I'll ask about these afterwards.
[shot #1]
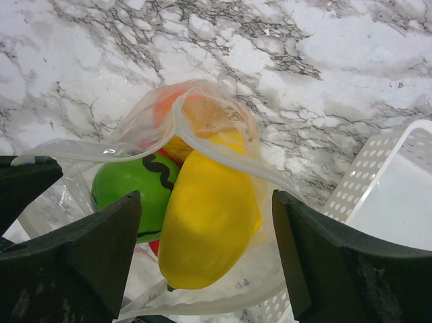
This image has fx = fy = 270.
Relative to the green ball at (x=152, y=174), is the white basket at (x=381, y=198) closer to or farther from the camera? farther
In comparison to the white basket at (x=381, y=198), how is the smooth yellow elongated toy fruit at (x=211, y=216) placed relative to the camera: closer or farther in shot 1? closer
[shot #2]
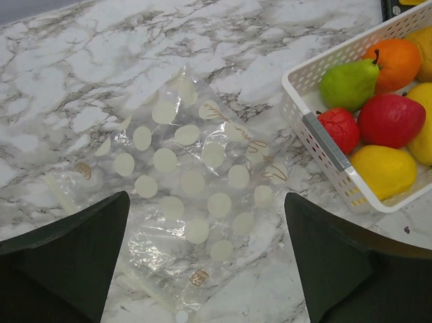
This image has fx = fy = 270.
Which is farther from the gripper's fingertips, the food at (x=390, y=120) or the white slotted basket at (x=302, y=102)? the food
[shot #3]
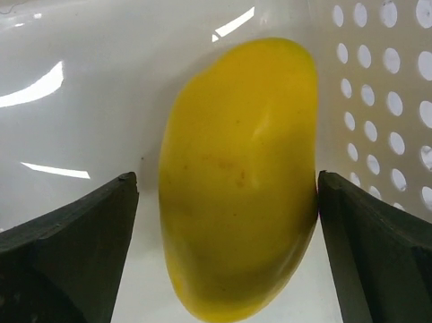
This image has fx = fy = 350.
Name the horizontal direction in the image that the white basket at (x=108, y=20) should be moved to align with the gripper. right
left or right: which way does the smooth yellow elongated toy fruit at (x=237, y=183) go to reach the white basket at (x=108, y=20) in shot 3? left
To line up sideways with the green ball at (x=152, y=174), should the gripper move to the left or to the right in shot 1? left
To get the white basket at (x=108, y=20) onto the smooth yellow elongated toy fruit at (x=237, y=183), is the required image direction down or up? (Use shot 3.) down
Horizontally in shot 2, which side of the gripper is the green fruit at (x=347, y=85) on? right
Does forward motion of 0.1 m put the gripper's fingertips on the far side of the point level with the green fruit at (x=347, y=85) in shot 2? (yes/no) no
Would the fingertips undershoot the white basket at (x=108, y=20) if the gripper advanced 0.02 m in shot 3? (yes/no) yes
